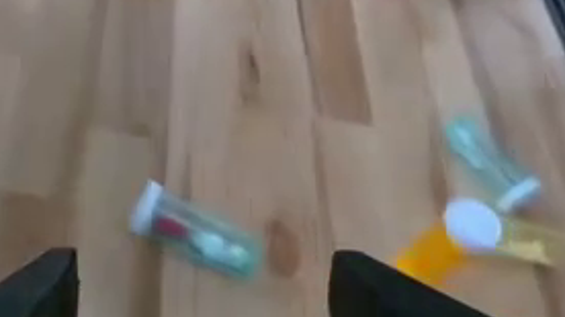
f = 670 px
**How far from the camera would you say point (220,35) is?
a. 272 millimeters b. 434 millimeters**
b. 434 millimeters

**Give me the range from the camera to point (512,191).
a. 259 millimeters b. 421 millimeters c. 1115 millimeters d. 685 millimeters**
b. 421 millimeters

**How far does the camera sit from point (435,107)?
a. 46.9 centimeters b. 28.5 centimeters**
a. 46.9 centimeters

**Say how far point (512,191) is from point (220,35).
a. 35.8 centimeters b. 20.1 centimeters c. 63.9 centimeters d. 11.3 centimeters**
b. 20.1 centimeters

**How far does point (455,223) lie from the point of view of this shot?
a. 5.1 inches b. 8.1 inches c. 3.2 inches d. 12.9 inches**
d. 12.9 inches

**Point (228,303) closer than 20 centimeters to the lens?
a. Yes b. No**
b. No

